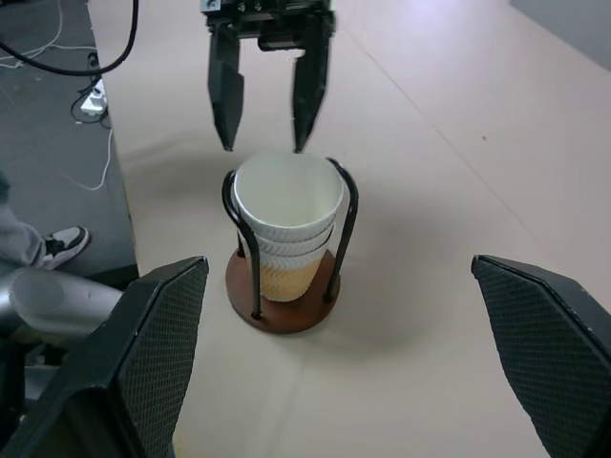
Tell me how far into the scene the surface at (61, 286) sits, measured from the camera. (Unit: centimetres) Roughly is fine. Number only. 41
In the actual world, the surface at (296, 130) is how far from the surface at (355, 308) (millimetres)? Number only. 177
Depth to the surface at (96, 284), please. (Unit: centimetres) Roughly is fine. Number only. 45
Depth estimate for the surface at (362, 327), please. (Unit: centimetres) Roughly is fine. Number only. 32
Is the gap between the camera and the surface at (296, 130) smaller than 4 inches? no
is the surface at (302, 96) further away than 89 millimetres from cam yes
